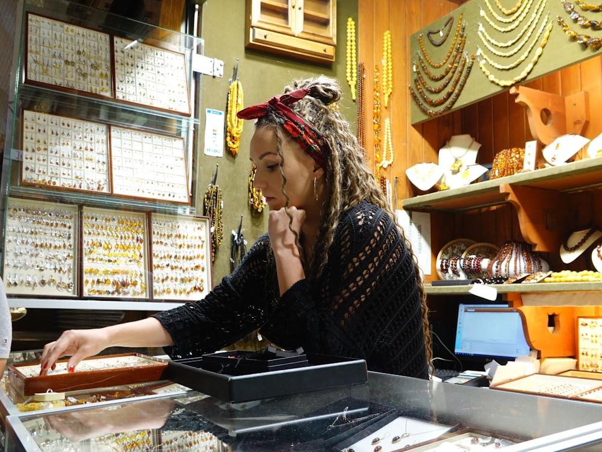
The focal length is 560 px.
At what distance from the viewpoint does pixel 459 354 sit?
8.90 ft

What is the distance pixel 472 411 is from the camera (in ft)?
1.75

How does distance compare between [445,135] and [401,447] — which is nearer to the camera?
[401,447]

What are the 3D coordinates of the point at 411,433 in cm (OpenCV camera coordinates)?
(9, 17, 47)

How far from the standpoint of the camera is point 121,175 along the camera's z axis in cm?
205

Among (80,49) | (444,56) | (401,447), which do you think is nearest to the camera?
(401,447)

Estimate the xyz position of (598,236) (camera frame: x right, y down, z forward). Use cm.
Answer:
(127, 5, 240)

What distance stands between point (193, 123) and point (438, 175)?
4.67ft

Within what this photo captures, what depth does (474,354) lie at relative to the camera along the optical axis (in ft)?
8.68

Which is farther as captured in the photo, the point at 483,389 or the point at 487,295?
the point at 487,295

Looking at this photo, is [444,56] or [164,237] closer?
[164,237]

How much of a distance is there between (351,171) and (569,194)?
174 cm

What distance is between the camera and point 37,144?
1.90 m

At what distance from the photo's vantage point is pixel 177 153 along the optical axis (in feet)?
7.27

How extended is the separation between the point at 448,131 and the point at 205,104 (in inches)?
59.0

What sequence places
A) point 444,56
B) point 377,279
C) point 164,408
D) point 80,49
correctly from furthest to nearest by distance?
point 444,56 > point 80,49 > point 377,279 > point 164,408

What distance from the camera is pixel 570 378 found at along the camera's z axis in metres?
2.06

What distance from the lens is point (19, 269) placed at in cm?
180

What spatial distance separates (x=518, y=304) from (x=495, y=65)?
111 cm

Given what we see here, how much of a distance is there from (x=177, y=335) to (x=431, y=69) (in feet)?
7.69

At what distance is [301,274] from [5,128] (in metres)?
1.38

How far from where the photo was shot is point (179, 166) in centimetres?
220

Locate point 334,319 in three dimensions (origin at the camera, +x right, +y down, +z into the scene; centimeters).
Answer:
(6, 18, 106)
